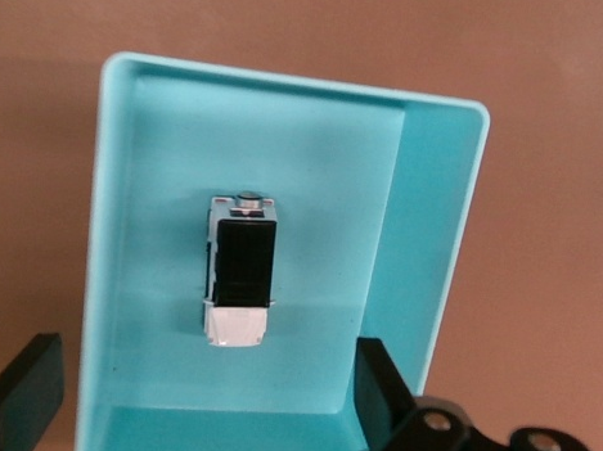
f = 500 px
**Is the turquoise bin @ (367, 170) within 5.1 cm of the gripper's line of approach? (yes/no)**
No

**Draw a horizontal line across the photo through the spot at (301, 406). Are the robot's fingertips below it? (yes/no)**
No

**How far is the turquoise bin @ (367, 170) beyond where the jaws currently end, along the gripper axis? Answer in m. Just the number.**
0.259

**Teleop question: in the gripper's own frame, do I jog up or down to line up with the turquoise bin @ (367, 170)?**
up

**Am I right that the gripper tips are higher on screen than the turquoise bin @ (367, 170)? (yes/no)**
No

